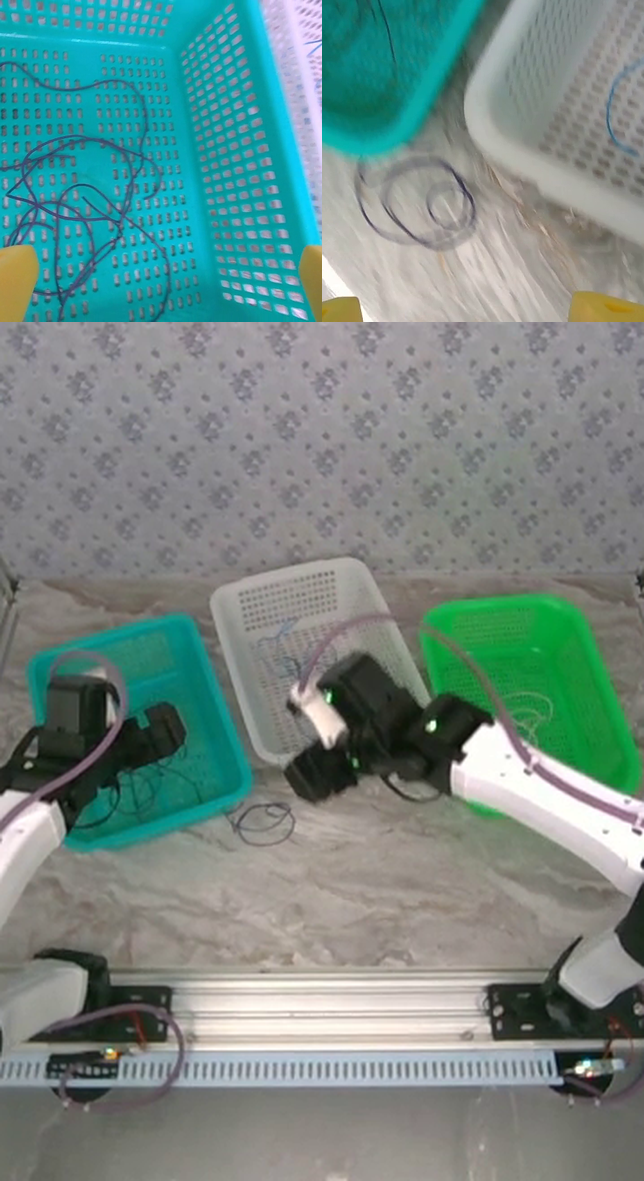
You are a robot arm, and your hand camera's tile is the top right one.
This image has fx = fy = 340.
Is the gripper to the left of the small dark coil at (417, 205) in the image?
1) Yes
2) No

2

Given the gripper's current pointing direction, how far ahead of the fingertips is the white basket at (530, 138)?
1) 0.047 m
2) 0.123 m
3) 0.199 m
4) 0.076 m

3

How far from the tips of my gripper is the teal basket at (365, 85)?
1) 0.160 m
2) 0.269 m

2

